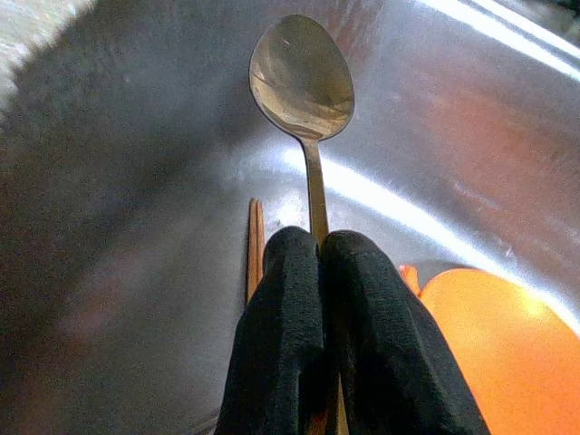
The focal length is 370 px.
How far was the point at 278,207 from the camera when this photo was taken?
29.7 cm

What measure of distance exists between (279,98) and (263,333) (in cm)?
9.9

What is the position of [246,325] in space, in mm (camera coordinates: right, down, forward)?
(-8, 21, 65)

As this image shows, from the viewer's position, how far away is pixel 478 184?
0.958 feet

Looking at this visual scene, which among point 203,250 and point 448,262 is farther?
point 448,262

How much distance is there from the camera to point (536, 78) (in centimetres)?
23.2

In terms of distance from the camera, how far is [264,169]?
0.996 ft

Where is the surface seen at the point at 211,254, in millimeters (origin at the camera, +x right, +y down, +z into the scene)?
(-55, 30, 260)

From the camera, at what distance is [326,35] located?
14.8 centimetres

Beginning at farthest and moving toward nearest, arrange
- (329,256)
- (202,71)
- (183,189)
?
(183,189), (202,71), (329,256)

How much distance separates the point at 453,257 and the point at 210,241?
214 mm

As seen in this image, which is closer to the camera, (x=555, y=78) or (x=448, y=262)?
(x=555, y=78)

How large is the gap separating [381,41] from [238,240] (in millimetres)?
171

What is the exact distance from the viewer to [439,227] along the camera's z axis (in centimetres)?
32.4

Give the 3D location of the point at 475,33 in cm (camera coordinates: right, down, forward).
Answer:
(11.8, -11.2, 22.6)

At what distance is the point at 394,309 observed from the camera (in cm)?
6.4

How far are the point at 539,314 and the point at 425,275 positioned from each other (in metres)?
0.11

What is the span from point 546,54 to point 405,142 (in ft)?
0.34

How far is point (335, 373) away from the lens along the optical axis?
0.07 m

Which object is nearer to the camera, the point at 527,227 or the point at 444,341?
the point at 444,341

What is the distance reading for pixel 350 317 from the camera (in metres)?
0.07

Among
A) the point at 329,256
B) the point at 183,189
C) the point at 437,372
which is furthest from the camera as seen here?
the point at 183,189

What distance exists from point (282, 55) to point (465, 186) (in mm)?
217
